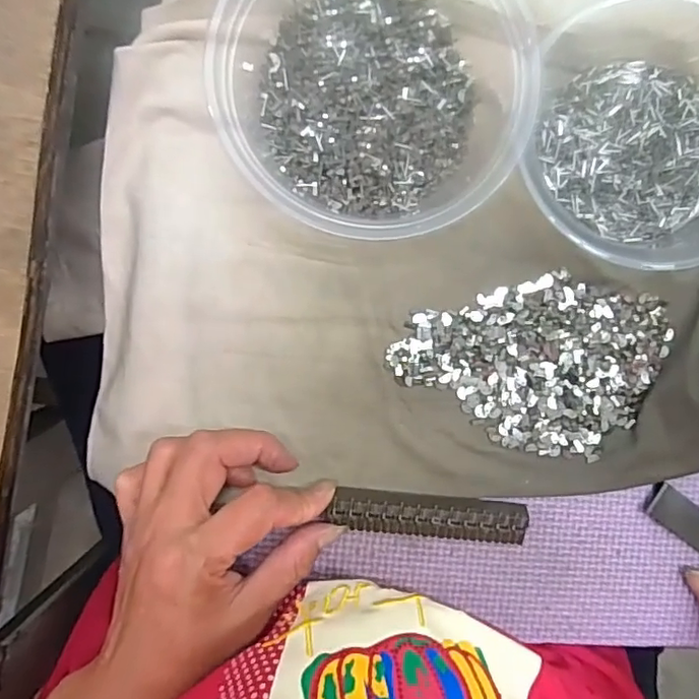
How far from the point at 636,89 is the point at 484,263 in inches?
4.39

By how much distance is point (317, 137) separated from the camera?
10.35 inches

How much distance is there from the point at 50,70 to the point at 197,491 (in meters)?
0.19

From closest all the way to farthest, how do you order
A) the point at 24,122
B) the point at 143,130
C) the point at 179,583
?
the point at 179,583, the point at 24,122, the point at 143,130

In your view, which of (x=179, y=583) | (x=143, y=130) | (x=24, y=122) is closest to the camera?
(x=179, y=583)

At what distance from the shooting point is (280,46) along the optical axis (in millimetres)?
262

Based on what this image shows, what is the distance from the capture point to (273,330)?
0.946 ft

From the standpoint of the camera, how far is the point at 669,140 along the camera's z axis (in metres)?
0.27

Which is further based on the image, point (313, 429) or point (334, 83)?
point (313, 429)

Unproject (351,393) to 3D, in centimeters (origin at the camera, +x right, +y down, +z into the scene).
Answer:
(0.2, 2.1, 29.0)

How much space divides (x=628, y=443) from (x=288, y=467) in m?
0.17

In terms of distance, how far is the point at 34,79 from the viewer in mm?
258

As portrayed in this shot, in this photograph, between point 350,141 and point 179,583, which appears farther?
point 350,141

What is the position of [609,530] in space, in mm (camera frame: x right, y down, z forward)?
(135, 94, 297)

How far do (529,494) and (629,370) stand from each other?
0.264 feet

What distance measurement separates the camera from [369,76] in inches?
10.10

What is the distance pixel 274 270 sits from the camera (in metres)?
0.29

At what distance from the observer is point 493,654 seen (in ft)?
0.86

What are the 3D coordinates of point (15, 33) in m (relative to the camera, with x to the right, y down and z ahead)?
(-0.142, -0.136, 0.258)

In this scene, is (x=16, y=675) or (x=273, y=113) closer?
(x=273, y=113)

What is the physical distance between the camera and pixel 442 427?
0.953 feet

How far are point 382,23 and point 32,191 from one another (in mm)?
172

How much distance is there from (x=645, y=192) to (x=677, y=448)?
12.8 centimetres
